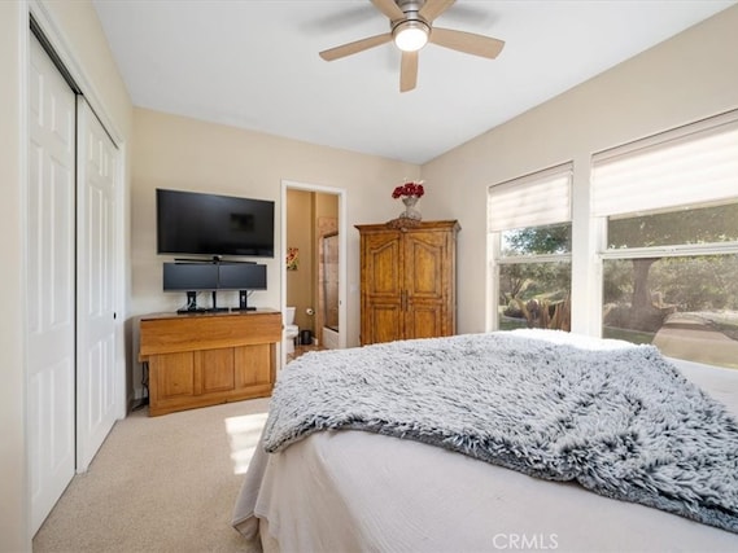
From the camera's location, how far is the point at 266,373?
3198 mm

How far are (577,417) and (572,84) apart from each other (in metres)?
2.80

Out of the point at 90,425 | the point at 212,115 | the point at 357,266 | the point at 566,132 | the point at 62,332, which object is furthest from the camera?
the point at 357,266

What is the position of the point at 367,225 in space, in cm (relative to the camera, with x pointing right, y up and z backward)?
(0, 58, -386)

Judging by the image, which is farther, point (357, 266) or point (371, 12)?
point (357, 266)

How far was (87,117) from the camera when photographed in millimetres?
2025

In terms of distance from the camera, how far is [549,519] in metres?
0.55

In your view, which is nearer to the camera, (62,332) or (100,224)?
(62,332)

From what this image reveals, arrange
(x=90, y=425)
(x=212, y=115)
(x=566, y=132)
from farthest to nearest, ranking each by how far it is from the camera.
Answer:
1. (x=212, y=115)
2. (x=566, y=132)
3. (x=90, y=425)

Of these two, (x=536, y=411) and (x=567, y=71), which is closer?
(x=536, y=411)

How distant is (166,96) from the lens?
295 cm

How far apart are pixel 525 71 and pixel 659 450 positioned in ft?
8.79

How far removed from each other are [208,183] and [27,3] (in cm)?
221

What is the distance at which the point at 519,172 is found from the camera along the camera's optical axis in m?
3.10

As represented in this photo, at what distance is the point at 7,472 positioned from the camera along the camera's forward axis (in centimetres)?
114

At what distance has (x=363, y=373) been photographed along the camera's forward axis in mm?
1290

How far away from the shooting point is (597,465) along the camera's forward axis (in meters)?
0.63

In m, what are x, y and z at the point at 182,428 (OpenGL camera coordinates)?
(-1.39, -1.14, -2.58)

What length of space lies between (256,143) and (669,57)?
3464 millimetres

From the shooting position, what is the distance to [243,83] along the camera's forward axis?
273 centimetres

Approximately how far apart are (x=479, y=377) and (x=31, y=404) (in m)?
1.82

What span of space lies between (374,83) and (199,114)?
1743 mm

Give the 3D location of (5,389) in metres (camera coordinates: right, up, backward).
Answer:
(-1.18, -0.37, -1.14)
